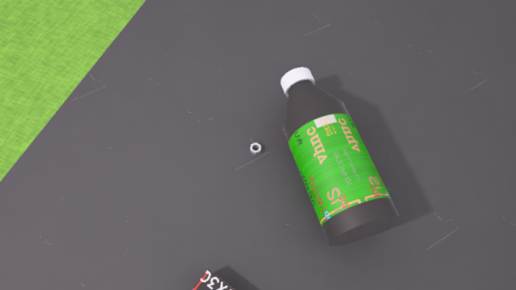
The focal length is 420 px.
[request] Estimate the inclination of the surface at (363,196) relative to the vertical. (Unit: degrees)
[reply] 89
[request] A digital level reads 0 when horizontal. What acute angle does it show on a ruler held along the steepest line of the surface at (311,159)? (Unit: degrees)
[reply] 52
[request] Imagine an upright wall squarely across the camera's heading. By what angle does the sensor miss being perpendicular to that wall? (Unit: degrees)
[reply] 28
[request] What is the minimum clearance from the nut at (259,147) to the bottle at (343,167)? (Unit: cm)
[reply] 2.5
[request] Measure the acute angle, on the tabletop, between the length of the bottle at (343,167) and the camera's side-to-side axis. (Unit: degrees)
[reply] 72
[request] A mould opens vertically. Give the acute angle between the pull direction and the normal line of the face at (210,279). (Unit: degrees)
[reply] 0
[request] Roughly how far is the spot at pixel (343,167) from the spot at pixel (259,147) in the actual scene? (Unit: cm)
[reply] 9.5
